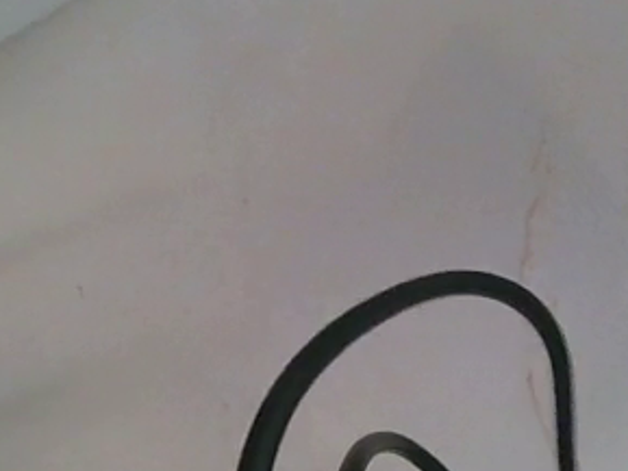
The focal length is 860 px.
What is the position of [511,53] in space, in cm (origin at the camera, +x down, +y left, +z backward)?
(-7.4, -8.1, -35.4)

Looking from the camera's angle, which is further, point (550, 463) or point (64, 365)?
point (550, 463)

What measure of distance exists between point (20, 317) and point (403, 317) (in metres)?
0.100

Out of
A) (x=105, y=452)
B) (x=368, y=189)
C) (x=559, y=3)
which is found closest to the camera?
(x=105, y=452)

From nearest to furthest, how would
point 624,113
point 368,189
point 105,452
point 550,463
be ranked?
point 105,452 → point 550,463 → point 368,189 → point 624,113

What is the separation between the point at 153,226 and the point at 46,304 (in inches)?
1.41

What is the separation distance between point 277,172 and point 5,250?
0.082m

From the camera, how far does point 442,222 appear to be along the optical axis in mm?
264

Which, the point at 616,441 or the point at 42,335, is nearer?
the point at 42,335

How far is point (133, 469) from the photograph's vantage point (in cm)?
16.8

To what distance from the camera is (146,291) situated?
0.195 metres

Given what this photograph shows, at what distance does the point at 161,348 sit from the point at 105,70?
84 mm

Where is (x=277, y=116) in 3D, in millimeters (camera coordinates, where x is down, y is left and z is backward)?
(-35, 11, -256)

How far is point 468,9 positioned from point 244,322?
0.683 feet

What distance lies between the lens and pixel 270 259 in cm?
22.0

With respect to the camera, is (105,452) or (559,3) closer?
(105,452)

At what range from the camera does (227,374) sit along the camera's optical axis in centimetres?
19.2

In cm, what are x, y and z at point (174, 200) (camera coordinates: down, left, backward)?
(-0.8, 3.4, -21.6)

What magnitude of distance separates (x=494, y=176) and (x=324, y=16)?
0.081 metres

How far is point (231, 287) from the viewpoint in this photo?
0.208 m

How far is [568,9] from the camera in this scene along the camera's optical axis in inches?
16.16

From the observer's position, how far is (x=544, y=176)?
12.20 inches

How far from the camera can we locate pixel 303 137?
0.255 m
